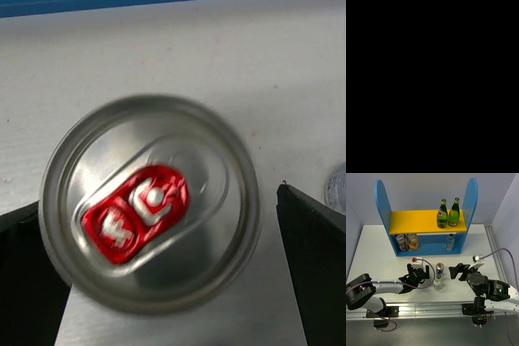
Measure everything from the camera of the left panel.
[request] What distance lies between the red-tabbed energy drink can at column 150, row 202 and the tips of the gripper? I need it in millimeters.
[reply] 75
